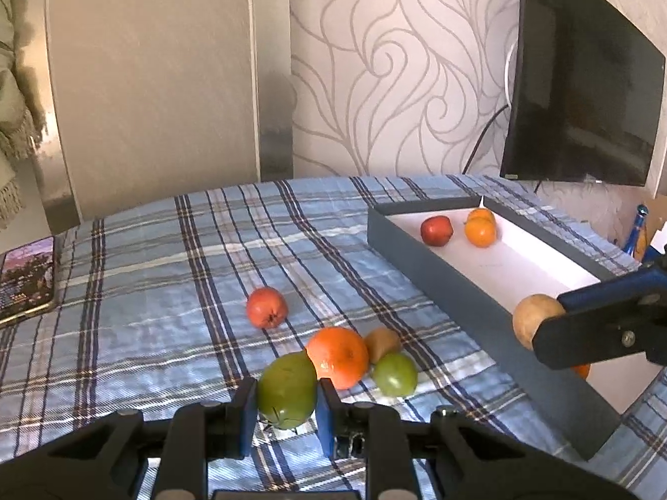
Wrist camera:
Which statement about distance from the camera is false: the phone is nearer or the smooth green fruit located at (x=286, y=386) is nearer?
the phone is nearer
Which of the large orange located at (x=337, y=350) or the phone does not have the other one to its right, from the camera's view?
the large orange
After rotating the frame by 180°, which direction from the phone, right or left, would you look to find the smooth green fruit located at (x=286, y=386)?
left
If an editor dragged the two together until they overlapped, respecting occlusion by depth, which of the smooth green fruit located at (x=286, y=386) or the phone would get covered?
the phone
